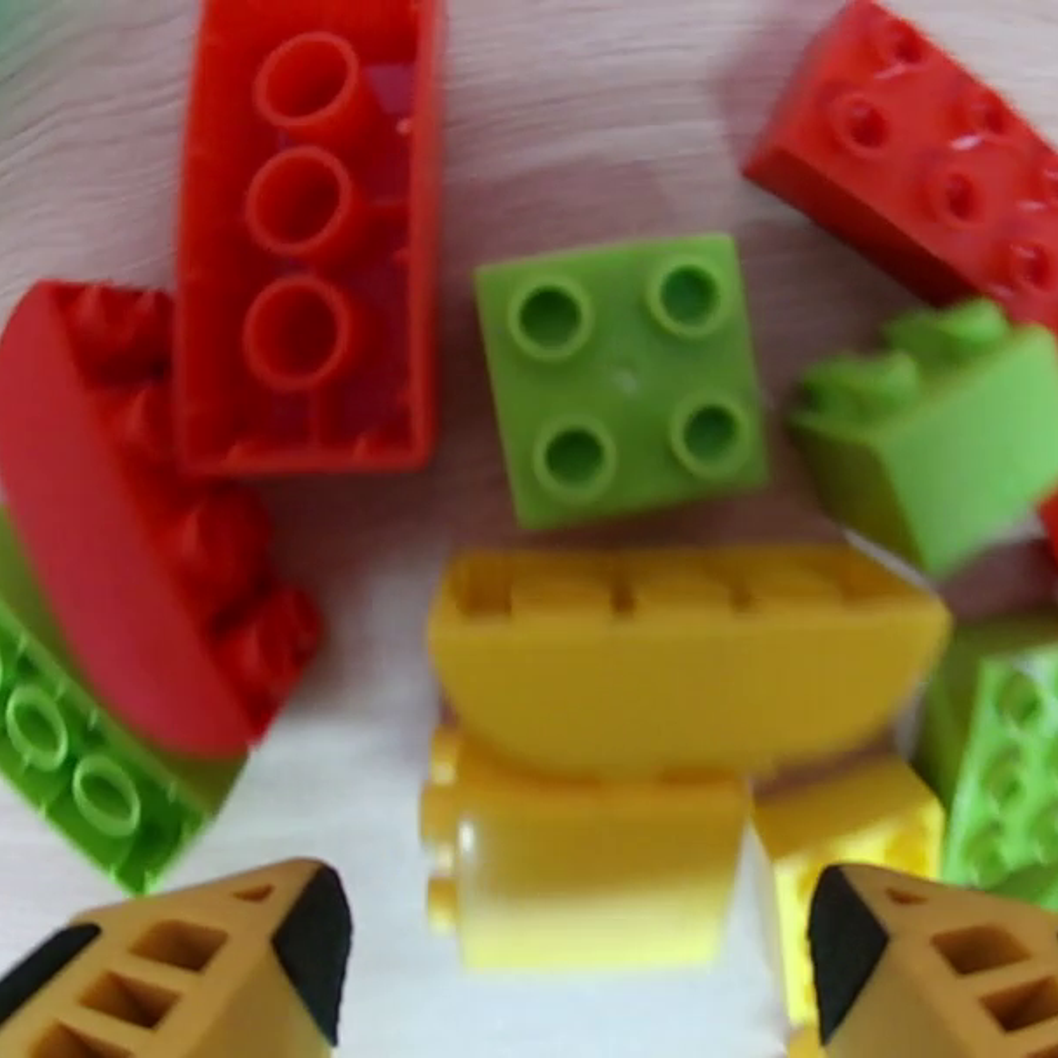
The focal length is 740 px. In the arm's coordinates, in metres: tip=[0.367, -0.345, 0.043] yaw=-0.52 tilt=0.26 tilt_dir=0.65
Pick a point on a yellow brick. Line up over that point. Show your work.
Yellow brick: pixel (776, 655)
Where the gripper would land: (591, 901)
Gap right in the picture ≈ 0.021 m
Gap up in the picture ≈ 0.036 m
Picture right, in the arm's axes = (cos(yaw), sin(yaw)) = (cos(-0.52), sin(-0.52)) = (0.868, -0.497)
Picture up, in the arm's axes = (-sin(yaw), cos(yaw)) = (0.497, 0.868)
Move = gap right × picture right + gap up × picture up = 0.021 × (0.868, -0.497) + 0.036 × (0.497, 0.868) = (0.036, 0.021) m
Target = tip + move = (0.367, -0.345) + (0.036, 0.021) = (0.403, -0.324) m
Length of the move = √(0.036² + 0.021²) = 0.042 m
Lined up to begin with (within 0.02 m)? 0.042 ≥ 0.02, so no
